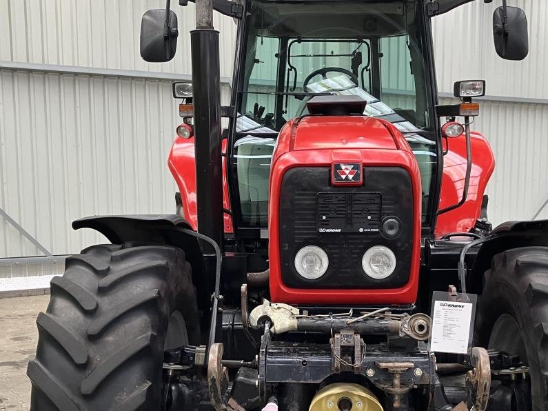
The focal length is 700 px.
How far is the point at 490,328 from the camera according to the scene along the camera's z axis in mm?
2758

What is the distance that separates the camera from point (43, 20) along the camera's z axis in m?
8.70

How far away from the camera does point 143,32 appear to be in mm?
3298

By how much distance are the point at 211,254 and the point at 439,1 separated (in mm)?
1766

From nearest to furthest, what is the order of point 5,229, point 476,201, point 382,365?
point 382,365 → point 476,201 → point 5,229

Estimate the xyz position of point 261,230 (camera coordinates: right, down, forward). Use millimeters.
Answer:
(-62, 128, 3537)

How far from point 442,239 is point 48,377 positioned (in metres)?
1.84

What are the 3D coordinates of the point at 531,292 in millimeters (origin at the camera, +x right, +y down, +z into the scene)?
(870, 294, 2316)

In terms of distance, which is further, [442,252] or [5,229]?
[5,229]

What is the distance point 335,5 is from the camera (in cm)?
354

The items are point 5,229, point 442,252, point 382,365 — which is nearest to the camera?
point 382,365

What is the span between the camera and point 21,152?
28.5ft

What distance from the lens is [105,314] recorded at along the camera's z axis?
7.65 ft

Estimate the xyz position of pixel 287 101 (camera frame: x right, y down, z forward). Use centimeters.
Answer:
(7, -54, 370)

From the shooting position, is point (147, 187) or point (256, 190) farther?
point (147, 187)

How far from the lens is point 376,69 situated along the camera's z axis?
3824mm

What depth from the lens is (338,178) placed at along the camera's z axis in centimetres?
251

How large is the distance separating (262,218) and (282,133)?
66cm

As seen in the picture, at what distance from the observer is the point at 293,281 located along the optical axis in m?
2.57

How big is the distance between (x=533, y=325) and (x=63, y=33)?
781 cm

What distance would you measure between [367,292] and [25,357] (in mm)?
4102

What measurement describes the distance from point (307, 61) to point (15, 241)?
605 cm

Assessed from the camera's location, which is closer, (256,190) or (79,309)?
(79,309)
